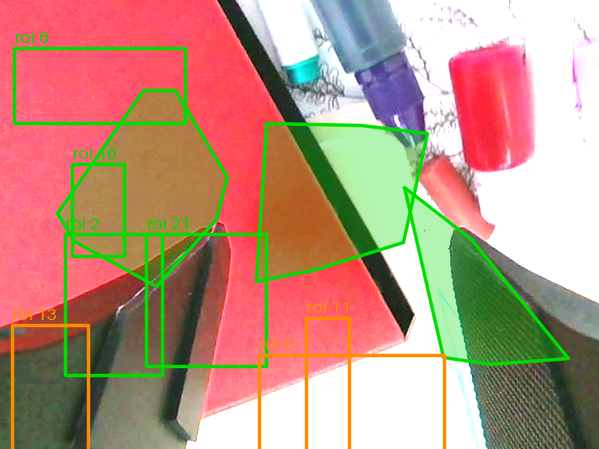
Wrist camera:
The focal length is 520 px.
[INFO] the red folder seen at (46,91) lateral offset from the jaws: Left by 9.3 cm.
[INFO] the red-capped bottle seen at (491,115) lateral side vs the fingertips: Right.
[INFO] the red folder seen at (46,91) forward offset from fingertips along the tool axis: 4.3 cm.
